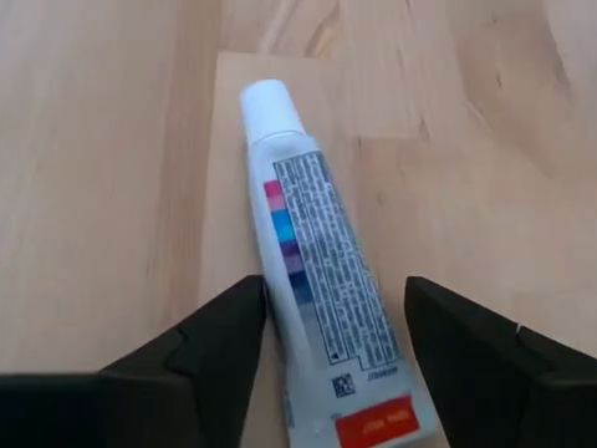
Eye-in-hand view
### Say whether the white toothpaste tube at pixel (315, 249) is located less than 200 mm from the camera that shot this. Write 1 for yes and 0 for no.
1

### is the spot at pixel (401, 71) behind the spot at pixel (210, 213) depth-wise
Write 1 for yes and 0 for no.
1

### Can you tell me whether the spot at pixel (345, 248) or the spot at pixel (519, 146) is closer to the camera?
the spot at pixel (345, 248)

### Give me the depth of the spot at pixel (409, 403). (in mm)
92 mm

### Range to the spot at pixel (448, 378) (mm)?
82 mm

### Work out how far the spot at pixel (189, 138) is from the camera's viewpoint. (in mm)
117 mm

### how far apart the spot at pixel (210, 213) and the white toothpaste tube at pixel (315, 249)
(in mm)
32 mm

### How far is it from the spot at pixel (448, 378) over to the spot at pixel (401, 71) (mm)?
99 mm

